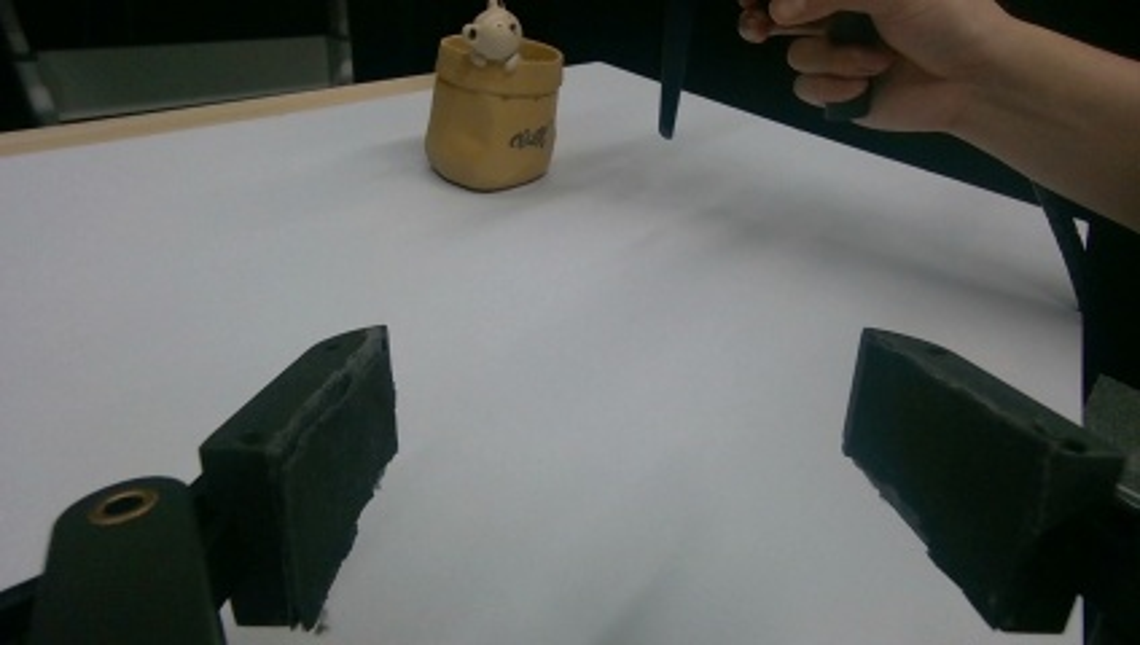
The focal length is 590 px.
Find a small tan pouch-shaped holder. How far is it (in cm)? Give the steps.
Location: (487, 143)
Opposite edges: (485, 190), (498, 62)
Apparent size = sqrt((498 - 485)**2 + (190 - 62)**2) = 129 px
True size ~ 7.3 cm
Distance from the camera = focal length * true size / apparent size = 590 * 7.3 / 129 = 33.4 cm
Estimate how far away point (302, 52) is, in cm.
168.4
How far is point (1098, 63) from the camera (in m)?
0.281
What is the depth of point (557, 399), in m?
0.230
